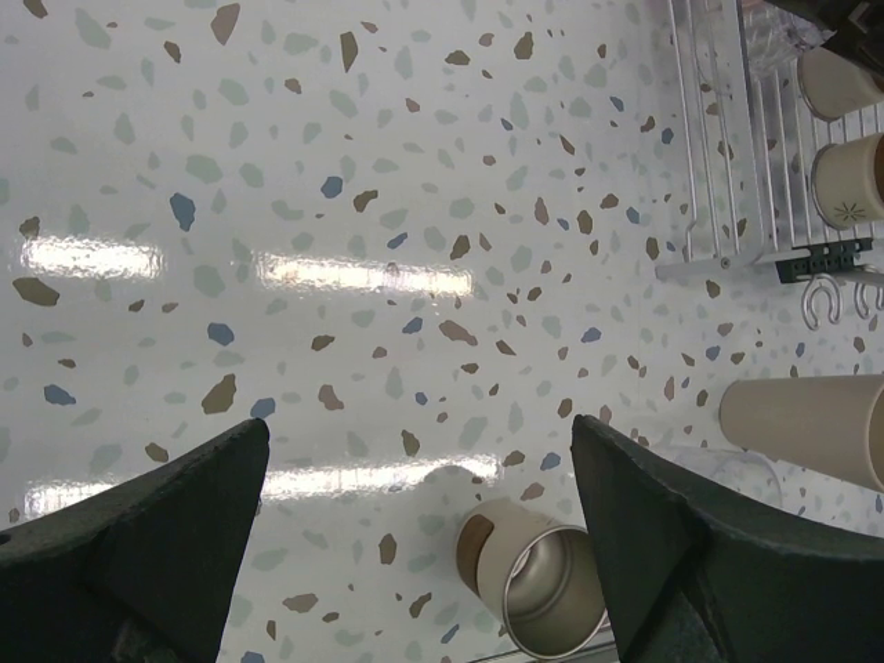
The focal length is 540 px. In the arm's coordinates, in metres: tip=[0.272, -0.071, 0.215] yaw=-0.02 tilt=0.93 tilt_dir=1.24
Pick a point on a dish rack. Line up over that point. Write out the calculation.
Dish rack: at (753, 134)
Going straight down, the gripper lands at: (308, 382)
Error right in the picture ≈ 0.278 m
Error up in the picture ≈ 0.169 m
Picture right, in the arm's axes = (cos(yaw), sin(yaw)) = (cos(-0.02), sin(-0.02)) = (1.000, -0.020)
Picture up, in the arm's axes = (-sin(yaw), cos(yaw)) = (0.020, 1.000)
Move = error right * picture right + error up * picture up = 0.278 * (1.000, -0.020) + 0.169 * (0.020, 1.000) = (0.281, 0.163) m
Target = tip + move = (0.272, -0.071) + (0.281, 0.163) = (0.553, 0.092) m
Length of the move = sqrt(0.281^2 + 0.163^2) = 0.325 m
Lined up before the move (within 0.02 m)? 0.325 >= 0.02, so no
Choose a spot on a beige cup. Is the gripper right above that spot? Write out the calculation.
Beige cup: at (821, 424)
Going straight down, the gripper lands at: (308, 382)
Error right in the picture ≈ 0.352 m
Error up in the picture ≈ -0.031 m
Picture right, in the arm's axes = (cos(yaw), sin(yaw)) = (cos(-0.02), sin(-0.02)) = (1.000, -0.020)
Picture up, in the arm's axes = (-sin(yaw), cos(yaw)) = (0.020, 1.000)
Move = error right * picture right + error up * picture up = 0.352 * (1.000, -0.020) + (-0.031) * (0.020, 1.000) = (0.351, -0.038) m
Target = tip + move = (0.272, -0.071) + (0.351, -0.038) = (0.623, -0.109) m
Length of the move = sqrt(0.351^2 + (-0.038)^2) = 0.353 m
Lined up (within 0.02 m)? 0.353 >= 0.02, so no
